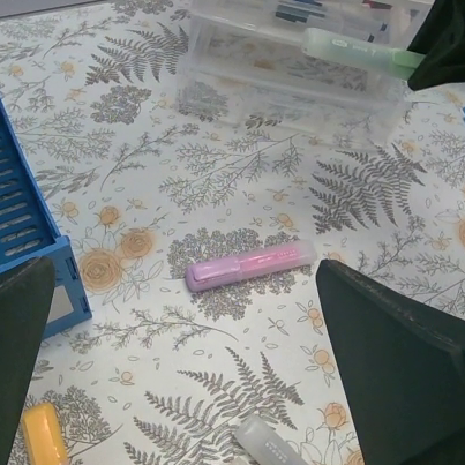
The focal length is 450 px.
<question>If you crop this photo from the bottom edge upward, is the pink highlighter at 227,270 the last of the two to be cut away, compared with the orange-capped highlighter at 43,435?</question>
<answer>yes</answer>
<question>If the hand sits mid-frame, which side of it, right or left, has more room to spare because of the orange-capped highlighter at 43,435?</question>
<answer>right</answer>
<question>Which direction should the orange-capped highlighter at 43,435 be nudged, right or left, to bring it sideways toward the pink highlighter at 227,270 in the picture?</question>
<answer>right</answer>
